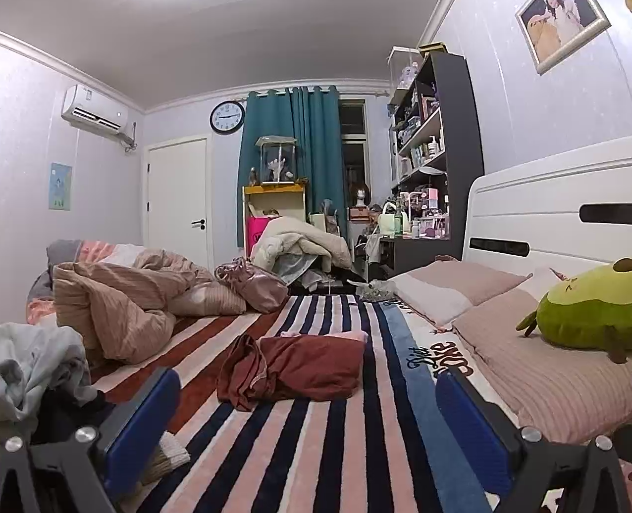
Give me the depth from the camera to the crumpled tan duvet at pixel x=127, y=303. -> 690 mm
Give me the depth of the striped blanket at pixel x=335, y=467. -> 358 mm
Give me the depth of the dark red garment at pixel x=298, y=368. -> 599 mm
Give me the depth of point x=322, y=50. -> 2543 mm
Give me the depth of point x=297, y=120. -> 3115 mm
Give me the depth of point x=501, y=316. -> 719 mm
